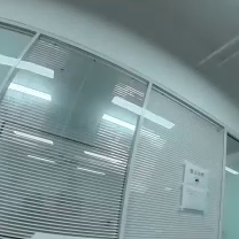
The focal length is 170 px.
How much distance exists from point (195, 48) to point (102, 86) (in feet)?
5.068

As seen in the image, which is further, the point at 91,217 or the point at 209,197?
the point at 209,197

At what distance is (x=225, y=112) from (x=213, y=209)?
52.82 inches

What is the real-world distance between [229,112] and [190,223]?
1.629 meters

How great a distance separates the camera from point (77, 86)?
1.542 metres

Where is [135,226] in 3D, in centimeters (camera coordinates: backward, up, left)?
(-115.8, -78.8, -6.4)

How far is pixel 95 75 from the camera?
1642 millimetres

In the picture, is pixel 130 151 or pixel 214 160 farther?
pixel 214 160

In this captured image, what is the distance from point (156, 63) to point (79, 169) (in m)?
1.344

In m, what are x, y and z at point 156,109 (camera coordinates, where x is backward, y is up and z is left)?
(-1.692, 0.101, -0.343)

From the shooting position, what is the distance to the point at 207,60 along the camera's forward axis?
6.740 feet

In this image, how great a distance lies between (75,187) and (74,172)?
4.07 inches

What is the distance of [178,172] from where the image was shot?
57.68 inches

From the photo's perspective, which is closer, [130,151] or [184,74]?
[130,151]

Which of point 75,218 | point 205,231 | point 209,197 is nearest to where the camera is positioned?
point 75,218

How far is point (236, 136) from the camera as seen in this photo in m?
1.942

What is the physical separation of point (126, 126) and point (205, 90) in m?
1.203

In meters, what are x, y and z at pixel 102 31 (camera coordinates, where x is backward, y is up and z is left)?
(-1.887, 0.883, 0.206)

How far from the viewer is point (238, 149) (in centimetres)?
191.9

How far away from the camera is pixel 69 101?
57.75 inches

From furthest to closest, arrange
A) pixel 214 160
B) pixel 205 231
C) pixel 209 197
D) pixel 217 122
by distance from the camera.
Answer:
pixel 217 122 > pixel 214 160 > pixel 209 197 > pixel 205 231

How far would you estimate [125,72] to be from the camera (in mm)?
1755

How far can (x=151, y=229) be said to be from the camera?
46.30 inches
